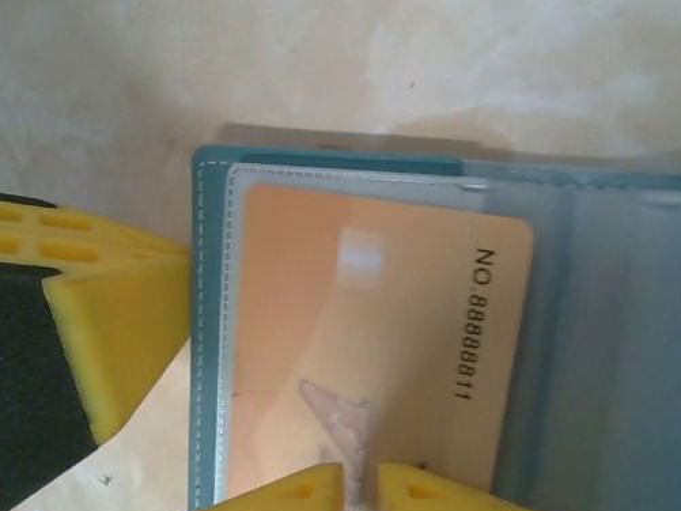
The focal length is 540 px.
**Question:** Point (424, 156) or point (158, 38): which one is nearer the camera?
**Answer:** Point (424, 156).

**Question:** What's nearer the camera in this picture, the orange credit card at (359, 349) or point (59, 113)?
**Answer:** The orange credit card at (359, 349).

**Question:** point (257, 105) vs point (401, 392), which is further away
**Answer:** Point (257, 105).

